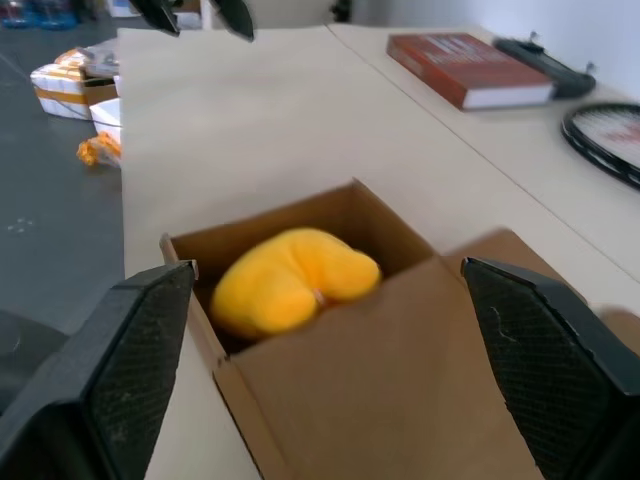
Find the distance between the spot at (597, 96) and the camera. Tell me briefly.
It's roughly 59.9 cm from the lens.
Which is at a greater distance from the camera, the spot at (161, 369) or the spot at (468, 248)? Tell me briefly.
That's the spot at (468, 248).
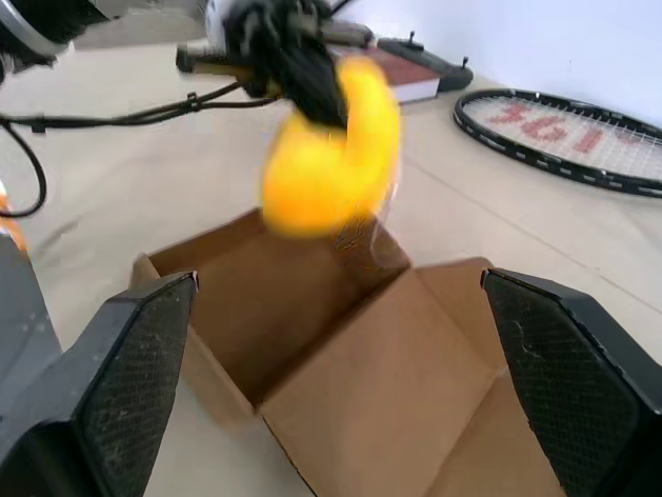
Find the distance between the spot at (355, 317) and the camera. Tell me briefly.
It's roughly 22.9 cm from the lens.
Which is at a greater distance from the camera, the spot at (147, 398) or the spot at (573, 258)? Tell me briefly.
That's the spot at (573, 258).
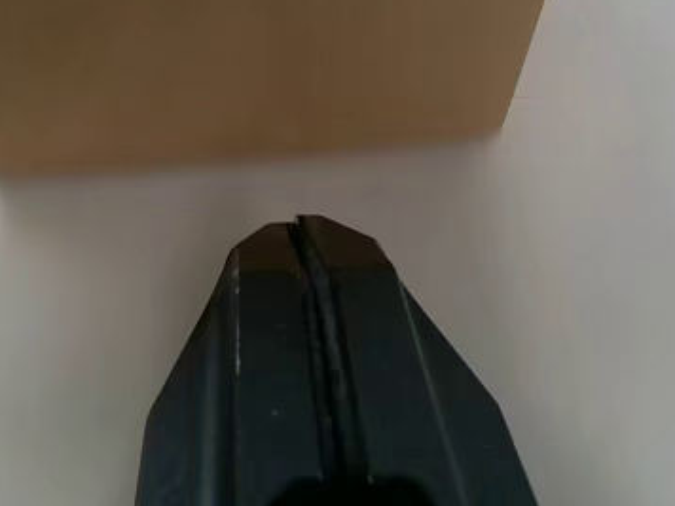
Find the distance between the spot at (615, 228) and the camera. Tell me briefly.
It's roughly 10.6 cm from the lens.
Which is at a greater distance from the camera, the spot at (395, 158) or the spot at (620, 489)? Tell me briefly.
That's the spot at (395, 158).
